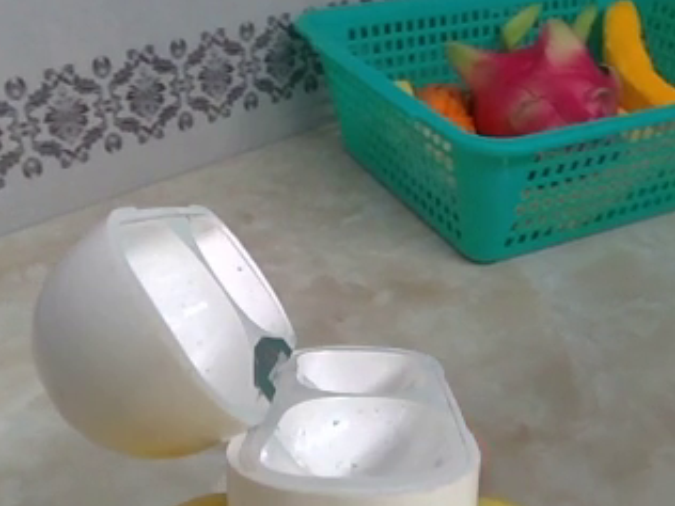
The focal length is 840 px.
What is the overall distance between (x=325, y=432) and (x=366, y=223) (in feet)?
1.684

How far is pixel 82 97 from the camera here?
563 mm

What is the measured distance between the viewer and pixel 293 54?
665mm

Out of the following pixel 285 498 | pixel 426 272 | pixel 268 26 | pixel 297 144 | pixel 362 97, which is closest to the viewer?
pixel 285 498

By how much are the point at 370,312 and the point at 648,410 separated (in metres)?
0.163

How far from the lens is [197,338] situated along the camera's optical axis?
0.215 feet

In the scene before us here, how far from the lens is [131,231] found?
6.6 centimetres

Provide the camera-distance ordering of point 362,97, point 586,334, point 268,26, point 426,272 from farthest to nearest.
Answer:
point 268,26 → point 362,97 → point 426,272 → point 586,334

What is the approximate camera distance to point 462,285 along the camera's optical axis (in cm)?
52.4

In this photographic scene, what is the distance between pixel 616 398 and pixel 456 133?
0.543 feet

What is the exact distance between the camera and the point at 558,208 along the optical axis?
0.527 metres

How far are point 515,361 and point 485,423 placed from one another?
0.176 ft

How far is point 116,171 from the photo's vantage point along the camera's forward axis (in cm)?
60.5

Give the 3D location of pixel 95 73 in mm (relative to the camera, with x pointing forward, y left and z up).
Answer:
(562, 162, 120)

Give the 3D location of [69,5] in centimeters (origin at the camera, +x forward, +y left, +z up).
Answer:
(53.1, 17.0, 15.7)

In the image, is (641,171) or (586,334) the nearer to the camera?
(586,334)

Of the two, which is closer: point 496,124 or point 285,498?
point 285,498

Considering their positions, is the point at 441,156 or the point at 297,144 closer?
the point at 441,156

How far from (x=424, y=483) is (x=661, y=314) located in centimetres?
47.6

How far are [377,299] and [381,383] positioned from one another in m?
0.420

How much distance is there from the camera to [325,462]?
7.3cm

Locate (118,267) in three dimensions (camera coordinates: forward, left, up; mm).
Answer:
(62, 16, -1)

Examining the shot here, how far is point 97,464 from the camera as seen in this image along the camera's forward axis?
15.70 inches
